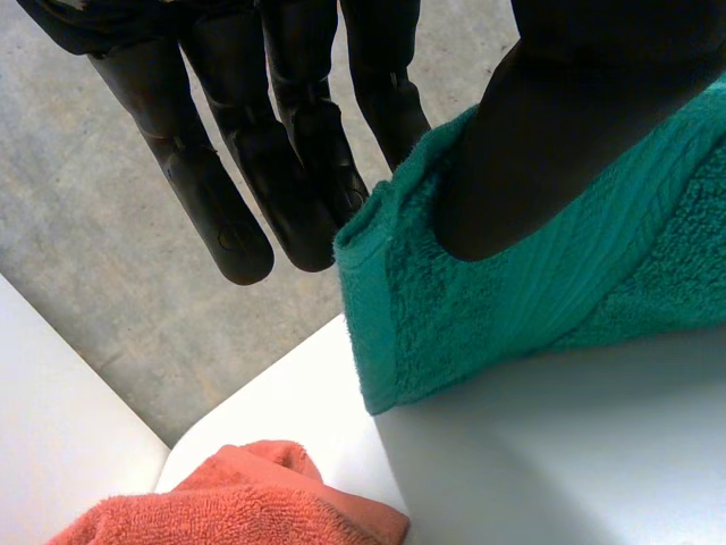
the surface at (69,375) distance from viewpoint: 51 centimeters
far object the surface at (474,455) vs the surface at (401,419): The surface at (401,419)
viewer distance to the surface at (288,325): 62 centimeters
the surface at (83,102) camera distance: 52 centimeters
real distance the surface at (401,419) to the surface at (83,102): 52 centimeters
